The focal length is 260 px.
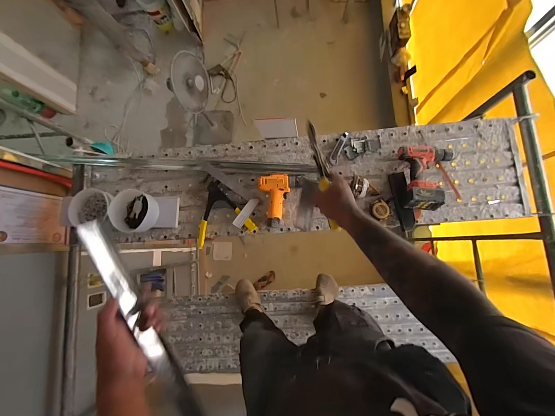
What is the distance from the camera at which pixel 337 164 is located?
0.986 metres

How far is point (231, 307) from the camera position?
1.365 metres

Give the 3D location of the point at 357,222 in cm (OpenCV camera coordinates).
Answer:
(15.0, 2.7, 48.1)

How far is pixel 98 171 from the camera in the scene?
108.0cm

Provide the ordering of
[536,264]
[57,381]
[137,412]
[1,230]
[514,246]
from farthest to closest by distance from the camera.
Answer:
[514,246]
[536,264]
[57,381]
[1,230]
[137,412]

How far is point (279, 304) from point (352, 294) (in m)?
0.384

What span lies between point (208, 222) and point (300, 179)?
39.6 cm

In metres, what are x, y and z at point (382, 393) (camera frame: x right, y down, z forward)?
(0.136, 0.241, 0.332)

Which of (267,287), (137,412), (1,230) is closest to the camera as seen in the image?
(137,412)

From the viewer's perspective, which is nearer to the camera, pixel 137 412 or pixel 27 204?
pixel 137 412

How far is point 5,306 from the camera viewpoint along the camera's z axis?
0.996 metres

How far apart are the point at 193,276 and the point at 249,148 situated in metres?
1.653

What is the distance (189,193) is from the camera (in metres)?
1.027

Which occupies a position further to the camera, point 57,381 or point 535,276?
point 535,276

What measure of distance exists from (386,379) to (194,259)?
2.188 metres

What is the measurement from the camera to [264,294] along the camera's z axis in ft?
4.531

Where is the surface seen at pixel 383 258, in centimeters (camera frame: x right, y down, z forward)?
(18.2, 8.7, 44.3)

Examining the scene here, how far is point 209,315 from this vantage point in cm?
137.1

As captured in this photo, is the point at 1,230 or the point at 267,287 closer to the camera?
the point at 1,230

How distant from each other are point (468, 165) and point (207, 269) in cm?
230.2

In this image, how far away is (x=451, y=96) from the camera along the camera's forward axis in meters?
1.871

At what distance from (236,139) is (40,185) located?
1.959 meters

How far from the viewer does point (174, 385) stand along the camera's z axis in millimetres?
455
